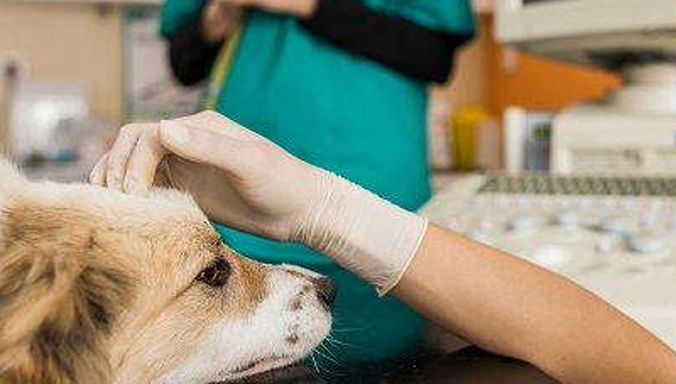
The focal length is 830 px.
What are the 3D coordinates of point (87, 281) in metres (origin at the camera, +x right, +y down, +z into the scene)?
(-0.16, 0.06, 0.57)

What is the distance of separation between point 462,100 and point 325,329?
2325mm

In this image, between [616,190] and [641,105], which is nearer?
[616,190]

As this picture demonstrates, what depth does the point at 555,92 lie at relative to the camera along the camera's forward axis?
90.0 inches

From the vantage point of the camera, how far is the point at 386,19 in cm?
121

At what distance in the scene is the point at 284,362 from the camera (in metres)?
0.64

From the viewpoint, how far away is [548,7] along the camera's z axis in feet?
3.88

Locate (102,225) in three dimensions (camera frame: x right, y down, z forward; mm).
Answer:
(-164, 23, 617)

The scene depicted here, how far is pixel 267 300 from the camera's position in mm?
685

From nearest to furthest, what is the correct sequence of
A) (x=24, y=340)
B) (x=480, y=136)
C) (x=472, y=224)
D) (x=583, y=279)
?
(x=24, y=340)
(x=583, y=279)
(x=472, y=224)
(x=480, y=136)

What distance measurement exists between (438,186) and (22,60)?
53.9 inches

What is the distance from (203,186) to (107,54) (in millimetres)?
2228

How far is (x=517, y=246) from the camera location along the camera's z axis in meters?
0.86

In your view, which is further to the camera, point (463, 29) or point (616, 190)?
point (463, 29)

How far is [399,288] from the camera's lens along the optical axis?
0.65 m

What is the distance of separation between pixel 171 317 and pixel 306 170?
145 mm

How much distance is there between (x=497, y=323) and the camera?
2.01ft

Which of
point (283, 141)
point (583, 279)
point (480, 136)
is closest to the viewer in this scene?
point (583, 279)

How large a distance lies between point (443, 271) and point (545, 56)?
0.80 meters

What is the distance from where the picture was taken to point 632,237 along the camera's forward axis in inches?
33.5

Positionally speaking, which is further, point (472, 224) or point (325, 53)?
point (325, 53)

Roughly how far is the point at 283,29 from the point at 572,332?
0.76 metres

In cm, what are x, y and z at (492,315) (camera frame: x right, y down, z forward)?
(12, 9, 61)
